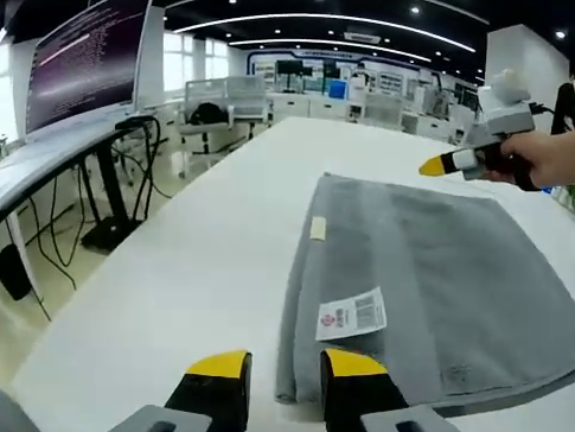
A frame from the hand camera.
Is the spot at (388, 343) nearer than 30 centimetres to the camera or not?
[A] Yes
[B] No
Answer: [A]
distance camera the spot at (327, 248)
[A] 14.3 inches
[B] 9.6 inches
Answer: [B]
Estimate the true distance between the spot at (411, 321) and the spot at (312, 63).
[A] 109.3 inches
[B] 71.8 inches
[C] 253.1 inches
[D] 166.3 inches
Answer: [C]
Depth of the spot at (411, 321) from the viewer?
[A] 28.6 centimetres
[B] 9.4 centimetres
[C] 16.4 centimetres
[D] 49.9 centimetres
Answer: [C]
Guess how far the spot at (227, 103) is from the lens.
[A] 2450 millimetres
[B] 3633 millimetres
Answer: [A]
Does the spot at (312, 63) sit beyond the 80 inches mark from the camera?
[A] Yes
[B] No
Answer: [A]
